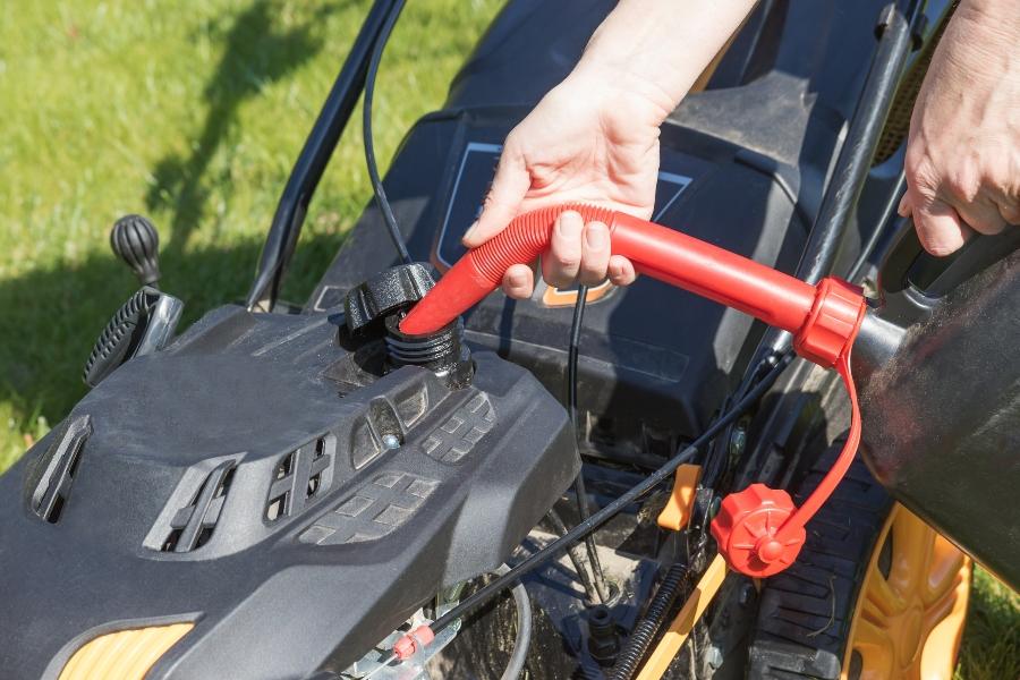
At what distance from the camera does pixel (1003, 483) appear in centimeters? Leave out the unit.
98.2

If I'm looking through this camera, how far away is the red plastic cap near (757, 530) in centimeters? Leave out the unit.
101.4

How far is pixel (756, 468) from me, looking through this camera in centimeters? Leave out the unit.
118.3

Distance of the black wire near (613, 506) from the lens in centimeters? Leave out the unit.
105.7

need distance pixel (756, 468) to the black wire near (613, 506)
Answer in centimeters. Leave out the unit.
15.7

